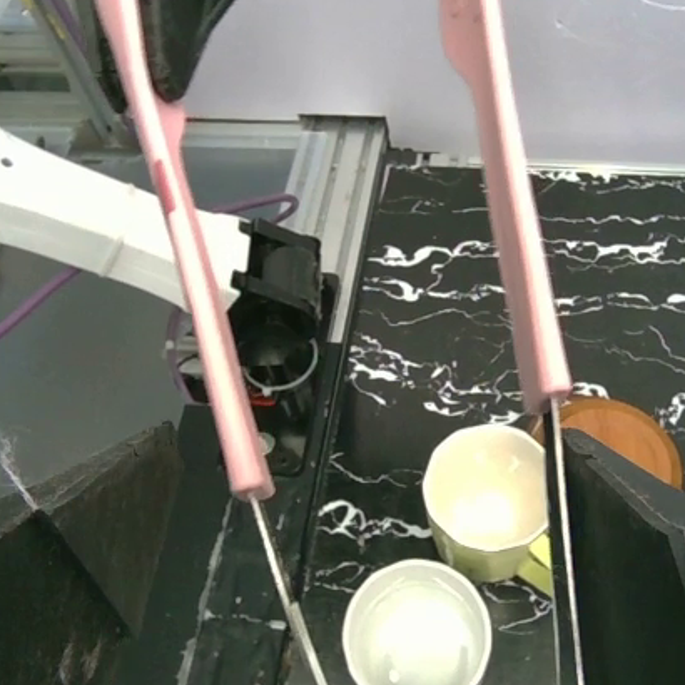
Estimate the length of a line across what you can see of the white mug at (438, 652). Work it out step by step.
Real size ~ 8.4 cm
Endpoints: (347, 660), (491, 648)
Size in the image = sqrt((491 - 347)**2 + (660 - 648)**2) = 144 px
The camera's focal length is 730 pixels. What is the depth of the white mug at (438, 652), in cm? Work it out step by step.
Distance = focal length * real size / size in the image = 730 * 8.4 / 144 = 42.6 cm
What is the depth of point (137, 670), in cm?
50.8
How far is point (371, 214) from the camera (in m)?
0.71
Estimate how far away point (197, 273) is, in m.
0.13
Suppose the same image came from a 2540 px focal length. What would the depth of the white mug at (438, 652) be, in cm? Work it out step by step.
Distance = focal length * real size / size in the image = 2540 * 8.4 / 144 = 148.2 cm
